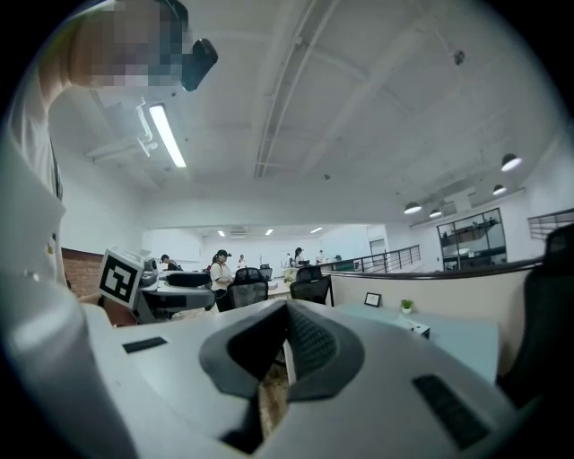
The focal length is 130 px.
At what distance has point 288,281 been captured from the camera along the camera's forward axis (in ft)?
8.741

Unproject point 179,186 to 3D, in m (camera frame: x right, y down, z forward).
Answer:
(-2.719, -1.128, 2.766)

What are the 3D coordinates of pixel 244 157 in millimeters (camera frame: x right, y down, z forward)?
(-951, -1595, 2641)

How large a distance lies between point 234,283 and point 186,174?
2.799 metres

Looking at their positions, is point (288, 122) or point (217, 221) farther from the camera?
point (217, 221)

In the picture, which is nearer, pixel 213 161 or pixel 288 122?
pixel 288 122

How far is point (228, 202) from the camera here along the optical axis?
120.08 inches

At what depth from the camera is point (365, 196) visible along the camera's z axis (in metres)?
4.087

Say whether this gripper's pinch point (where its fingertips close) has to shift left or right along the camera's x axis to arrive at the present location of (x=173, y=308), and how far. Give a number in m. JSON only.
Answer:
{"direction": "left", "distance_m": 0.162}

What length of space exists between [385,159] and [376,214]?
1872 mm

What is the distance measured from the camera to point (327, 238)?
5.493 meters

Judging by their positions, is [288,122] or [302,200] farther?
[302,200]

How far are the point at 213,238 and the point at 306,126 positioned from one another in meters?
4.668

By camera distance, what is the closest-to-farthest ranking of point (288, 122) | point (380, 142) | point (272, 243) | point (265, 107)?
point (265, 107)
point (288, 122)
point (380, 142)
point (272, 243)

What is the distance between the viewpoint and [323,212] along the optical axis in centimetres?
363.6

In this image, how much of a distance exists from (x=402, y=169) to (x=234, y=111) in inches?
179.49

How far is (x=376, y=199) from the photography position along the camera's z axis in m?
4.208

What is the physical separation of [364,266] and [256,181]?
4517mm

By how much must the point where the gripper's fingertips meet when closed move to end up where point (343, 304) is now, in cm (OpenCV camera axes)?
(55.2, 66.8, 107.5)

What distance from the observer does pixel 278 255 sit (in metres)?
5.207

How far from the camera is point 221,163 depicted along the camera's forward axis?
2678 millimetres

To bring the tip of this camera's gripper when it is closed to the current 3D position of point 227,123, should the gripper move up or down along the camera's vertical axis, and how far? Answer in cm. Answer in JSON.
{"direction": "up", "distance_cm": 182.8}

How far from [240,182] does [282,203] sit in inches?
46.84

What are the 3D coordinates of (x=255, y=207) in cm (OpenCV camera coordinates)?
(-80.6, -56.9, 319.8)

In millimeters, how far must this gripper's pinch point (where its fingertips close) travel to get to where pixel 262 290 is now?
1725

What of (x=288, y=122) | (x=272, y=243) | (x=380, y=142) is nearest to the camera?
(x=288, y=122)

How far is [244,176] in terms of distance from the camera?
3.228 meters
